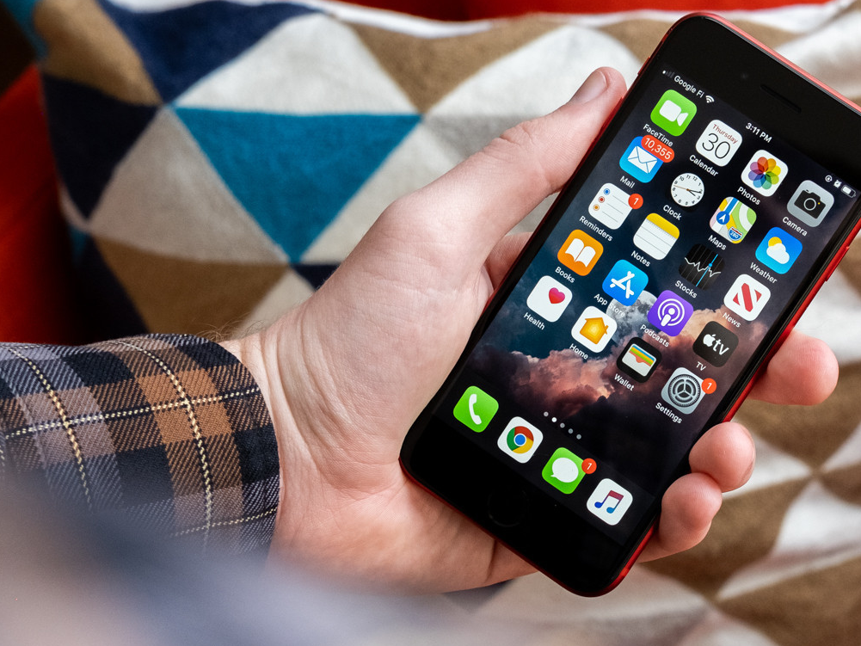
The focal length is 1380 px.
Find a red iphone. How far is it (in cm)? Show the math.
Location: (649, 303)
Opposite edges: (495, 536), (798, 70)
Size in pixels = √((798 - 495)² + (536 - 70)²) = 556 px
Physical size ≈ 13.5 cm
Distance from the camera = focal length × physical size / size in pixels = 1380 × 13.5 / 556 = 33.5 cm
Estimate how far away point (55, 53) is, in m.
0.35
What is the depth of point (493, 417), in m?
0.34
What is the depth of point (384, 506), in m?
0.35
